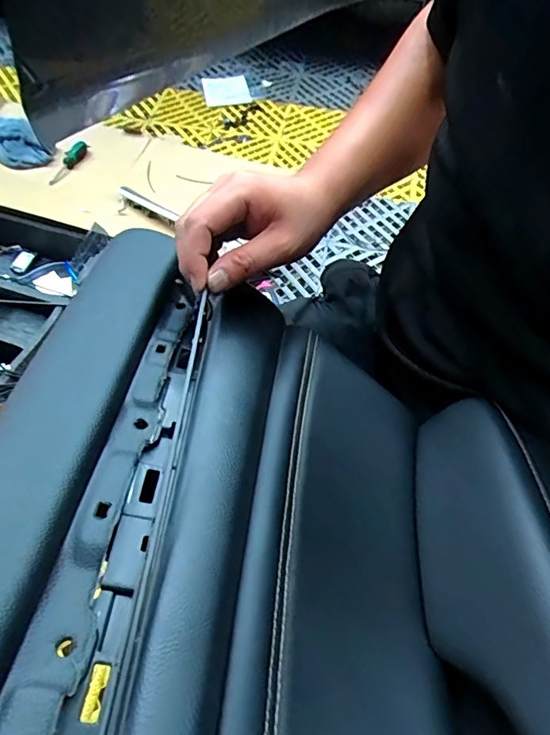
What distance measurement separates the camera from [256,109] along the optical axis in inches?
58.56

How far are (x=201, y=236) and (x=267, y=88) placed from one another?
1.518 meters

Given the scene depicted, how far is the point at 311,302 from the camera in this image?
52.0 cm

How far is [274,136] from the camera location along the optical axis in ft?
4.674

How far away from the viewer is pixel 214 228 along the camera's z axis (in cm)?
32.8

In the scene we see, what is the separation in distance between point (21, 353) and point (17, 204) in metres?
0.816

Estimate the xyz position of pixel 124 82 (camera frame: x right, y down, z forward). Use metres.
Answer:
(-0.273, -0.517, 0.848)

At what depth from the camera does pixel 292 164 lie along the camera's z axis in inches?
53.62

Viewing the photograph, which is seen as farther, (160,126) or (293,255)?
(160,126)

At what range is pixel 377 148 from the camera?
38.7 centimetres

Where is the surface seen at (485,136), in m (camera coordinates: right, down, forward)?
(0.106, -0.116, 0.235)

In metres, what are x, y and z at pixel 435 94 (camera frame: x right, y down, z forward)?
(0.134, -0.228, 0.390)

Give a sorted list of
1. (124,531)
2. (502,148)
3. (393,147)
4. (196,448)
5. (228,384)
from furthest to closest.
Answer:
(393,147) > (228,384) > (196,448) > (124,531) > (502,148)

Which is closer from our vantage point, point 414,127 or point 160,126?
point 414,127

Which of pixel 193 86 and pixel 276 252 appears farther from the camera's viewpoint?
pixel 193 86

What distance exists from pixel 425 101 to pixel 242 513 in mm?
360

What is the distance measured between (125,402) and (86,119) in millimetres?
797

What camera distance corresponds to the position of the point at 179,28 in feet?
3.605

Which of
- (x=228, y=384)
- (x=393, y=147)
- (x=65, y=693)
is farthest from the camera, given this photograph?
(x=393, y=147)

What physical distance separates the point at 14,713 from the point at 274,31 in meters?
1.406

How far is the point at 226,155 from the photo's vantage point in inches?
53.42

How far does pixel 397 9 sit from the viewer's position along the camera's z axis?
4.625ft

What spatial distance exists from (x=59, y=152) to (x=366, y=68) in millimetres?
1126
